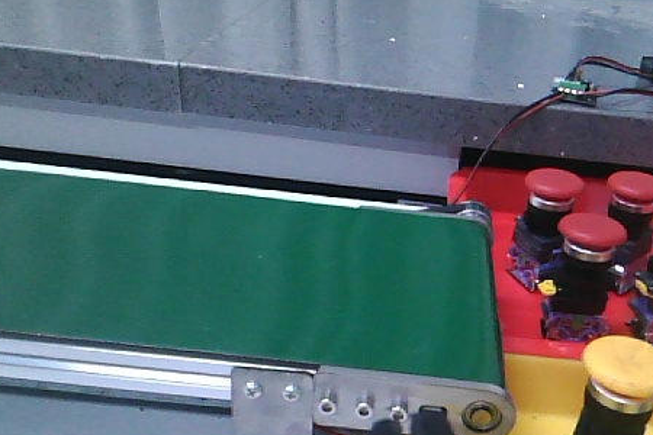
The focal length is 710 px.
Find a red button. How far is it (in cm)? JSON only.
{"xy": [597, 232], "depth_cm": 39.7}
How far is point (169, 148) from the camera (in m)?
0.591
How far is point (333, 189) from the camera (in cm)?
60.5
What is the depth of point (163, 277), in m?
0.332
